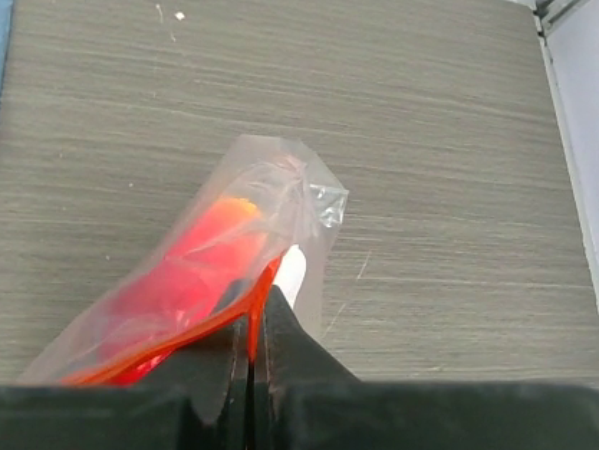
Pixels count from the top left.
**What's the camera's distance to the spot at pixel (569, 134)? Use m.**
approx. 0.603 meters

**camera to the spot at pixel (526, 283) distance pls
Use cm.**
approx. 51.0 centimeters

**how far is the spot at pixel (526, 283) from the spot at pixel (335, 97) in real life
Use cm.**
approx. 23.6 centimeters

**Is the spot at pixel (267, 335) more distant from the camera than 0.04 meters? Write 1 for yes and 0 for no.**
1

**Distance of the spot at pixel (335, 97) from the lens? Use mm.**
approx. 503 millimeters

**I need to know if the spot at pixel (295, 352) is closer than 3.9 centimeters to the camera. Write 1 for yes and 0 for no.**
0

